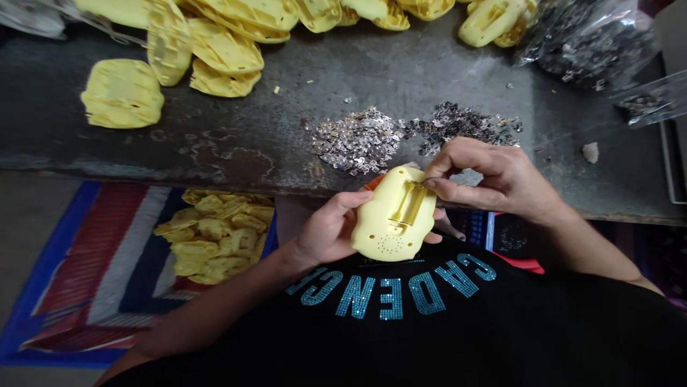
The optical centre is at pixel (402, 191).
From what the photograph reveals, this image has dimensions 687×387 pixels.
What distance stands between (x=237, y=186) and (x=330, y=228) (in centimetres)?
17.8

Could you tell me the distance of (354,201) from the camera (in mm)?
149

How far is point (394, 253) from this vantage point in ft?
0.501

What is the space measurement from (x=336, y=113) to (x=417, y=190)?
0.204 metres

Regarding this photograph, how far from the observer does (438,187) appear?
0.148 m

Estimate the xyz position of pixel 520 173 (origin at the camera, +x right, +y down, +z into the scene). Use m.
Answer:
(0.086, -0.017, 0.126)

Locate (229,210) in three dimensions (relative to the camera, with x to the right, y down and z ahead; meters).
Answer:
(-0.645, 0.092, 0.646)

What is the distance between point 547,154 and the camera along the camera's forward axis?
0.297 m

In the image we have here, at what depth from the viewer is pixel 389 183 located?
16.0 cm

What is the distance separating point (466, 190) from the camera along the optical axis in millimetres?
143

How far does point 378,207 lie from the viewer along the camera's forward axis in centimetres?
15.3

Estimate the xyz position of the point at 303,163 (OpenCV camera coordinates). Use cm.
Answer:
(-13.8, -5.2, 24.2)

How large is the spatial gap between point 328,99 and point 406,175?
0.714ft

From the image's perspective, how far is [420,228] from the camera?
16.6cm

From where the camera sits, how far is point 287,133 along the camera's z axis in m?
0.245

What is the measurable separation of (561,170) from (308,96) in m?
0.436

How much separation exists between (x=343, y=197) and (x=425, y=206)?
7.6cm

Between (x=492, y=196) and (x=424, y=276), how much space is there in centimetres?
11.0
